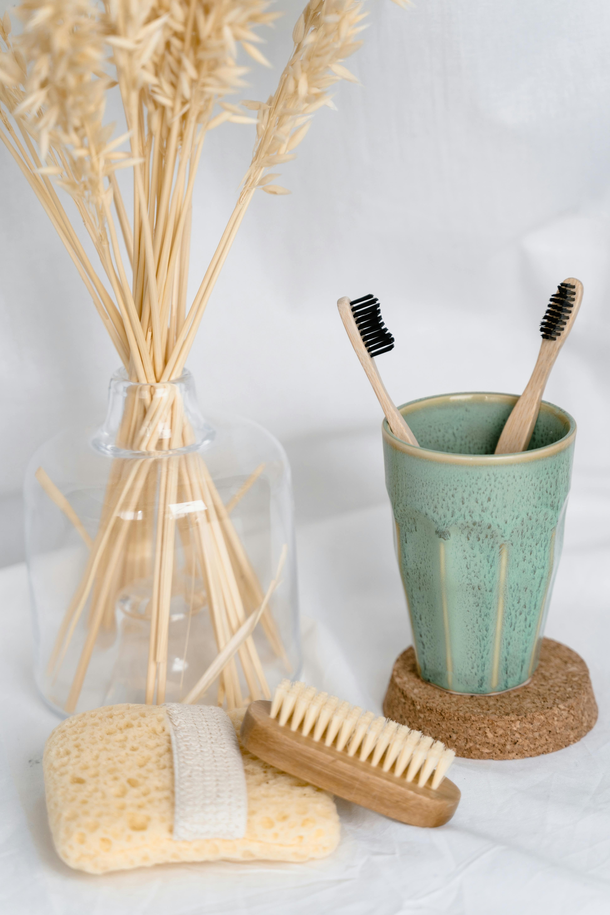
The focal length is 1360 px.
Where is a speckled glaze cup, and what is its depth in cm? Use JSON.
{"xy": [478, 536], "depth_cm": 57.6}
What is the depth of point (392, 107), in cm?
75.3
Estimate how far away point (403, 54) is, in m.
0.74
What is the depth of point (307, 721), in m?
0.53
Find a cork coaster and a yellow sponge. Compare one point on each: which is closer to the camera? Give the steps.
Cork coaster: pixel (500, 712), depth ≈ 59.2 cm
Yellow sponge: pixel (140, 798), depth ≈ 51.9 cm
Compare the depths: 51.9 < 59.2
Answer: yellow sponge
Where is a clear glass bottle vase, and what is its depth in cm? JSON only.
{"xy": [162, 556], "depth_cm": 59.5}
